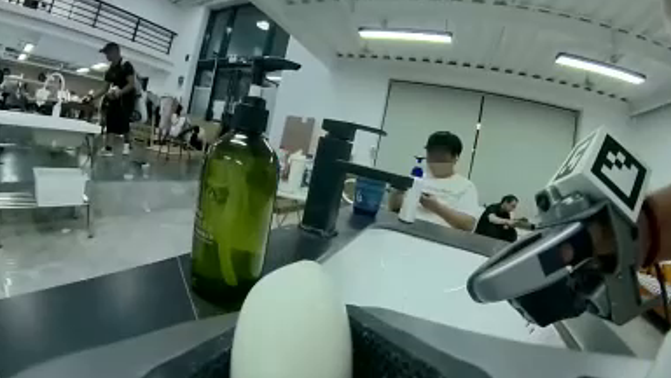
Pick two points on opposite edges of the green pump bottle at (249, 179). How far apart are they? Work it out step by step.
Physical size ≈ 5.5 cm
Edge pixels: (201, 171), (277, 185)
Size in the image = √((277 − 201)² + (185 − 171)²) = 77 px
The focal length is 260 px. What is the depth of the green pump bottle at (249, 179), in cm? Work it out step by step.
Distance from the camera = focal length × physical size / size in the image = 260 × 5.5 / 77 = 18.6 cm
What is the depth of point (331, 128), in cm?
39.9
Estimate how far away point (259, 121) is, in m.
0.188
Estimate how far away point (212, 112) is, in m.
6.516
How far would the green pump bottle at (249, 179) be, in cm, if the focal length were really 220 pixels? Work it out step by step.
Distance from the camera = focal length × physical size / size in the image = 220 × 5.5 / 77 = 15.7 cm
